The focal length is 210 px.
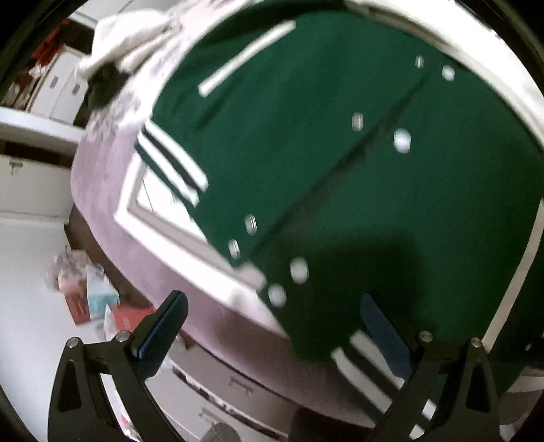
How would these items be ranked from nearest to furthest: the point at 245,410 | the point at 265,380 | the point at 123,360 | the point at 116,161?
the point at 123,360, the point at 265,380, the point at 116,161, the point at 245,410

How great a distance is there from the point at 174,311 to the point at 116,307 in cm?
98.0

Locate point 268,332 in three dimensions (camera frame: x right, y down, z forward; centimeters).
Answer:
(-0.5, 8.7, 16.6)

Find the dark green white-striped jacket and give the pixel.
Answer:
(323, 153)

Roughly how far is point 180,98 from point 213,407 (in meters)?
0.822

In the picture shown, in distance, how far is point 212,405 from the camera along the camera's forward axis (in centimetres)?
50.5

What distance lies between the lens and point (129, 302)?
970mm

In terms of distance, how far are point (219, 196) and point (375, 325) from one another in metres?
0.163

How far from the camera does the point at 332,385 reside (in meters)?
0.142

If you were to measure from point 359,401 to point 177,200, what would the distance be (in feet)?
0.908

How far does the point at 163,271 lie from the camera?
0.710 ft

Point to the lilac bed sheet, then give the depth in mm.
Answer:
(101,183), 307 mm

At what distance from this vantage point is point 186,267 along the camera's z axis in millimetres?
202

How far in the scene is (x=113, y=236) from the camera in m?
0.270

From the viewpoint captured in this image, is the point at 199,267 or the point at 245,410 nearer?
the point at 199,267

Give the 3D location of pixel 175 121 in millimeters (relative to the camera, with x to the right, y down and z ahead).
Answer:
(-119, -134, 207)

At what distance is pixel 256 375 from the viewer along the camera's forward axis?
16.9 cm

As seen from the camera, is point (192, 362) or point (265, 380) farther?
point (192, 362)

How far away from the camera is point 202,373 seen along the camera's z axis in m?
0.576
